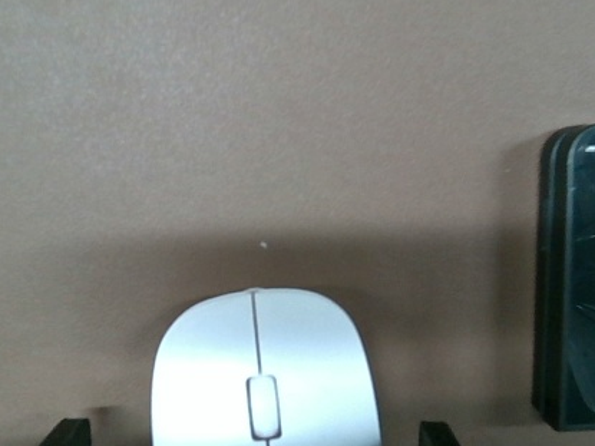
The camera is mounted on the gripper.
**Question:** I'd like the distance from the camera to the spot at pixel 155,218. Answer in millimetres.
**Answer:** 150 millimetres

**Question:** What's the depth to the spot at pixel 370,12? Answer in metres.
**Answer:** 0.148 metres

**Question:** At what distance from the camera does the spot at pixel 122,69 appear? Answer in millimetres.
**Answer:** 145 millimetres

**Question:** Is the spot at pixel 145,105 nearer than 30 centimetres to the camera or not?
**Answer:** Yes

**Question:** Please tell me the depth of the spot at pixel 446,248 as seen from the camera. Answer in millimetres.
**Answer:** 156 millimetres

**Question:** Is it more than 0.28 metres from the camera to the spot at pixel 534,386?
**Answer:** No

